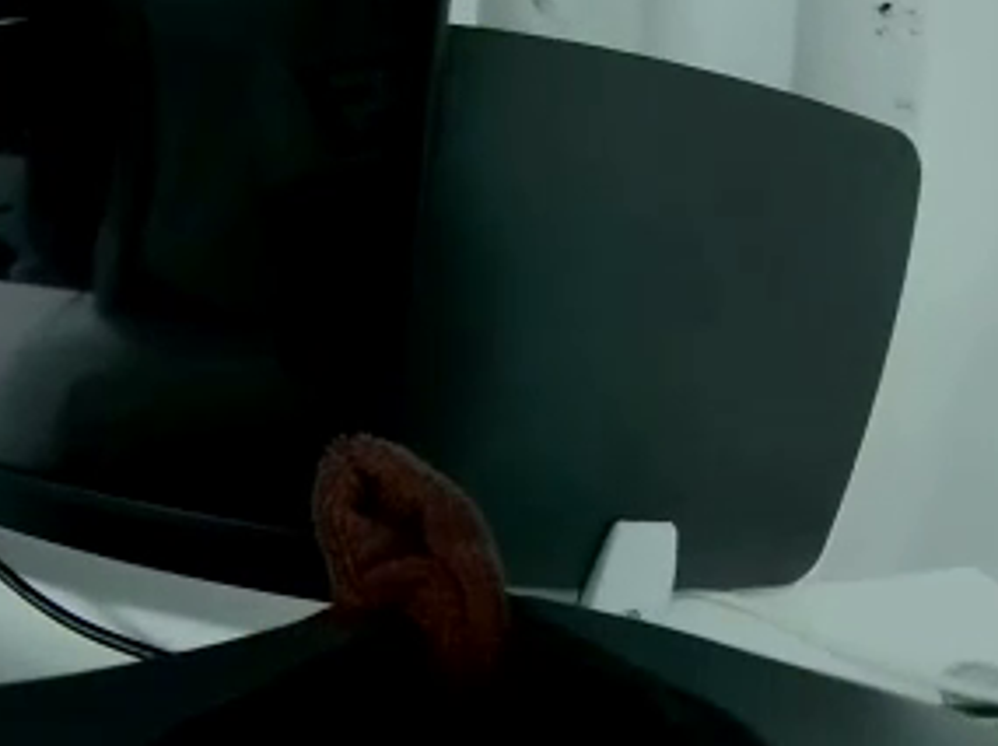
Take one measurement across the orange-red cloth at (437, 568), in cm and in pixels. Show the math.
Real span ≈ 4.3 cm
Edges: (314, 499), (509, 609)
Span in the image = √((509 - 314)² + (609 - 499)²) = 224 px
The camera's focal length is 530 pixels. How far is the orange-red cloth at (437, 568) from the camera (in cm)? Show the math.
Depth = focal length × real span / span in the image = 530 × 4.3 / 224 = 10.2 cm
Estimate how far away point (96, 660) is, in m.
0.191
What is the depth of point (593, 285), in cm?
19.8
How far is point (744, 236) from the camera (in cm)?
19.6
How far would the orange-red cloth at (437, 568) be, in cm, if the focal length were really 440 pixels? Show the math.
Depth = focal length × real span / span in the image = 440 × 4.3 / 224 = 8.4 cm
